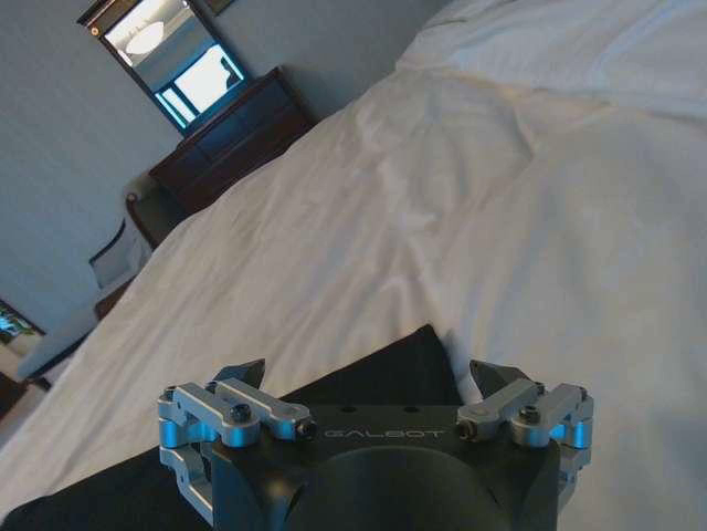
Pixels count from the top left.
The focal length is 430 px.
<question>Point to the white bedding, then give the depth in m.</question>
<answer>[497, 211], 0.391 metres</answer>
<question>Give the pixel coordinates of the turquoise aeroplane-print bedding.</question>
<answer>no turquoise aeroplane-print bedding visible</answer>
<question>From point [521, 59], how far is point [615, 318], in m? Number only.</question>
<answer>0.472</answer>
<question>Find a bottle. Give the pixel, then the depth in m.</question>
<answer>not in frame</answer>
